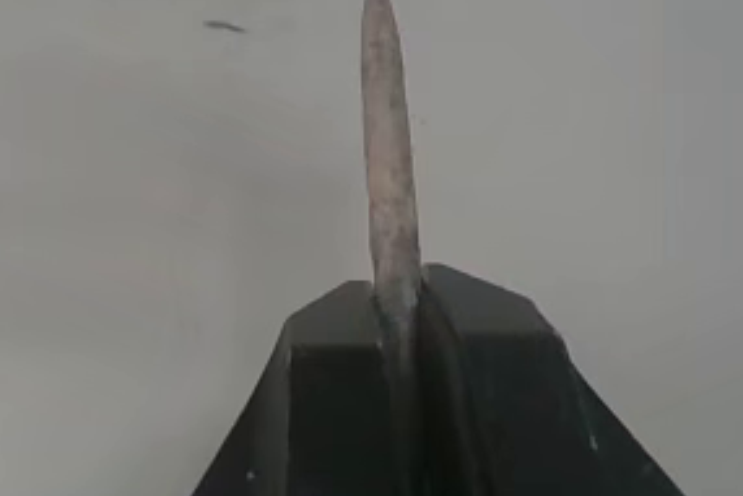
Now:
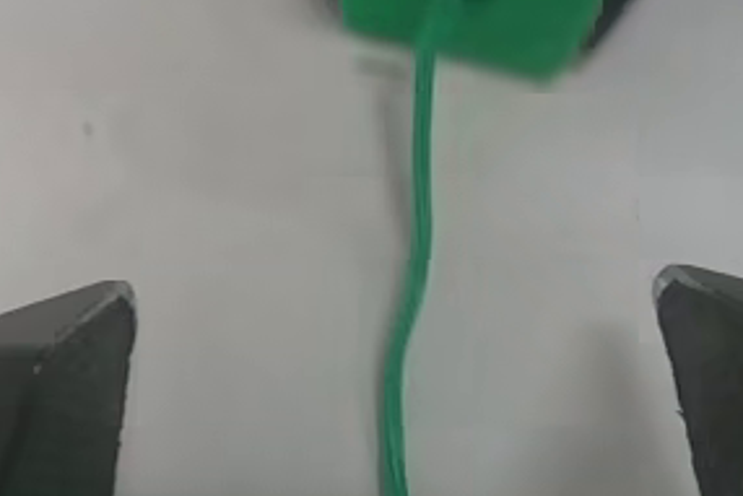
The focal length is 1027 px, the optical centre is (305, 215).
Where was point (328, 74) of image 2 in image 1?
[146, 15]
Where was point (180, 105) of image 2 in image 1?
[28, 37]
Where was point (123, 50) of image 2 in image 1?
out of view
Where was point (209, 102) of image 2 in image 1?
[51, 35]
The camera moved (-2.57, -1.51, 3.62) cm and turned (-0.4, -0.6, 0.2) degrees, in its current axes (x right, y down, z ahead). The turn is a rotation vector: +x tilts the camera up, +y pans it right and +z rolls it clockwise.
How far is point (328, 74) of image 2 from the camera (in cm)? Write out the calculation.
Match in image 1: (146, 15)
Lens distortion: small
Corrected for the turn = (146, 15) rotated by (0.4, 0.6, -0.2) degrees = (156, 8)
Disparity in x = 156 - 328 = -172 px
Pixels from centre = 156 - 305 = -149 px
Depth = (focal length * move right - pixels from centre * move ahead) / disparity = (1027 * (-2.57) - (-149) * 3.62) / (-172) = (-2639.39 - (-539.38)) / (-172) = -2100.01 / (-172) = 12.2 cm
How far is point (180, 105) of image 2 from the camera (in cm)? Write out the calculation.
Match in image 1: (28, 37)
Lens distortion: small
Corrected for the turn = (28, 37) rotated by (0.4, 0.6, -0.2) degrees = (39, 31)
Disparity in x = 39 - 180 = -141 px
Pixels from centre = 39 - 305 = -266 px
Depth = (focal length * move right - pixels from centre * move ahead) / disparity = (1027 * (-2.57) - (-266) * 3.62) / (-141) = (-2639.39 - (-962.92)) / (-141) = -1676.47 / (-141) = 11.9 cm
